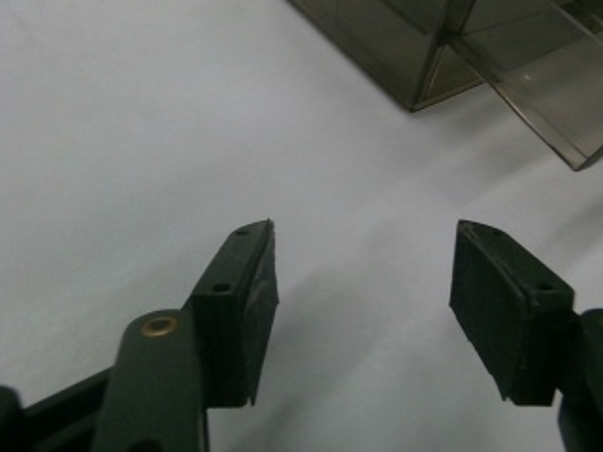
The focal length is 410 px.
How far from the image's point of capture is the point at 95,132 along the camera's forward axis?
16.1 centimetres

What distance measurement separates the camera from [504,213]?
15.3 centimetres

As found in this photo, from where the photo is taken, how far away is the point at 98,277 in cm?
13.0

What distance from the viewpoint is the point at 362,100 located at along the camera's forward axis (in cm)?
18.1

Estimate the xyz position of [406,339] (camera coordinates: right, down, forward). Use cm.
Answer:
(3.3, 3.5, 12.5)

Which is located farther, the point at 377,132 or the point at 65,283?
the point at 377,132

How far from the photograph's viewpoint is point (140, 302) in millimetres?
127

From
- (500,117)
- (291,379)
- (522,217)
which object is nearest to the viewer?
(291,379)

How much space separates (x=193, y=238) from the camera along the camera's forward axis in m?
0.140

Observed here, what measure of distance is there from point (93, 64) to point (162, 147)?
58 mm

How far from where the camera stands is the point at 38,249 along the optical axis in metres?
0.134

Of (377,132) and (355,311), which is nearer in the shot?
(355,311)

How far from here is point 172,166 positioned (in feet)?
0.508

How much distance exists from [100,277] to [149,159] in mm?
49

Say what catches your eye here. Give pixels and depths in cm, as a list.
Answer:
- drawer [585, 104]: 11.3 cm

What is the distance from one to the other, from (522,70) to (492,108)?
5.9 cm

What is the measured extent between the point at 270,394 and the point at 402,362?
4.0 cm

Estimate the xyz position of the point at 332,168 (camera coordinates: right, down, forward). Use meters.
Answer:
(0.012, -0.022, 0.159)
